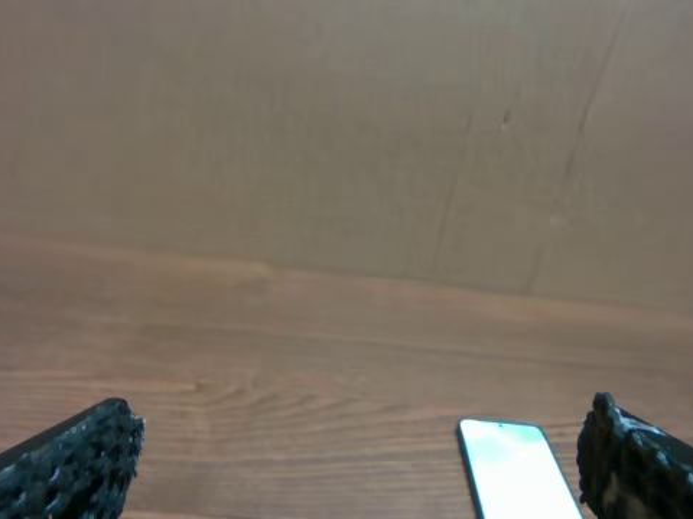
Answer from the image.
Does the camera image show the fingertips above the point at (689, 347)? No.
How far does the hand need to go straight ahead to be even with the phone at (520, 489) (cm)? 16.3 cm.
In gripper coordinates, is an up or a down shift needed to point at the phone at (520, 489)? Down.
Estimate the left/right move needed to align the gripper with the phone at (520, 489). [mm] Right 113 mm.
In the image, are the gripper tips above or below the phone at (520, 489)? Above.
